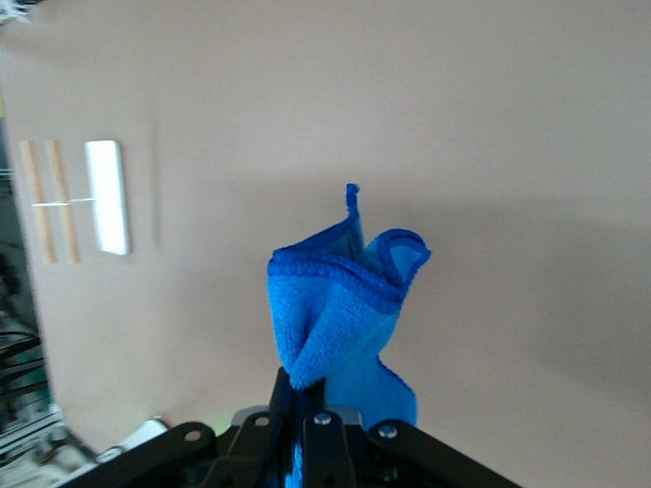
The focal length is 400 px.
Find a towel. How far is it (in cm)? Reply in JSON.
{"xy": [338, 290], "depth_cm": 14.2}
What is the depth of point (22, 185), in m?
1.137
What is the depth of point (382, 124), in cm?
45.8
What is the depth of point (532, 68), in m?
0.359
